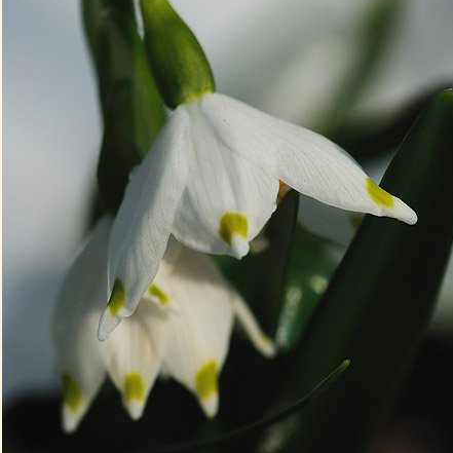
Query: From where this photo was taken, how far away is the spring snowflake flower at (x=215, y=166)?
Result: 9.8 cm
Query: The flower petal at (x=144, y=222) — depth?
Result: 9.6 cm
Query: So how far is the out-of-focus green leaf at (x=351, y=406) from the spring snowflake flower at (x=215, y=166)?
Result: 3.6 cm
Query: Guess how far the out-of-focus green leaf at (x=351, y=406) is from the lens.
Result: 12.0 cm
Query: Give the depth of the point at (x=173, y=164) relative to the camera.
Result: 9.8 cm
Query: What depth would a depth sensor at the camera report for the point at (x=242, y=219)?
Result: 9.6 cm
